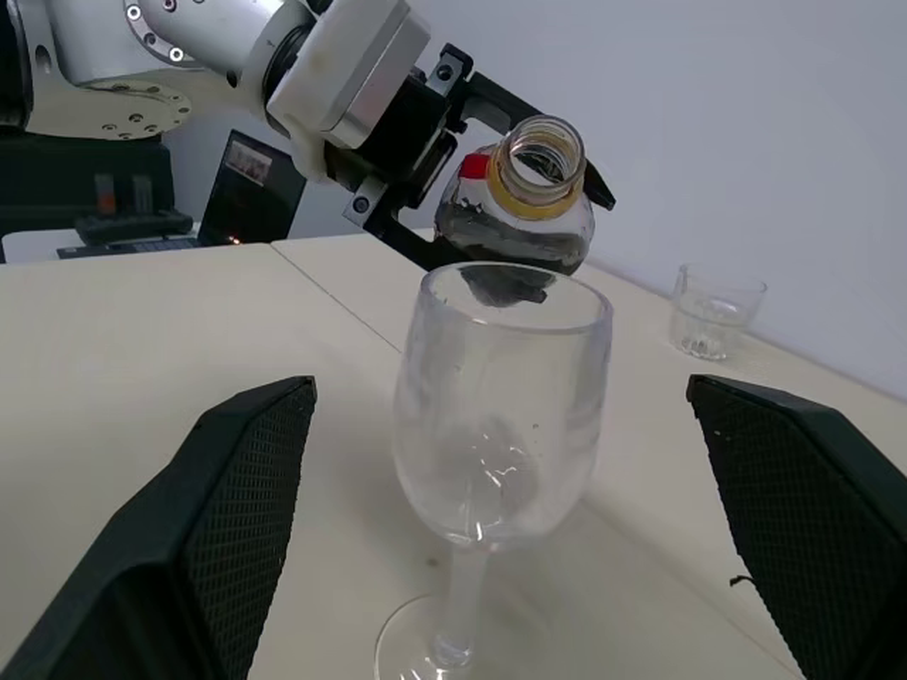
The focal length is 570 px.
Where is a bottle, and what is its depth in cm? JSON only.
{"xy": [515, 204], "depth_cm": 20.1}
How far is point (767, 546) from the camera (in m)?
0.078
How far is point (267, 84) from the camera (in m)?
0.217
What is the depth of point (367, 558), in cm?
28.4
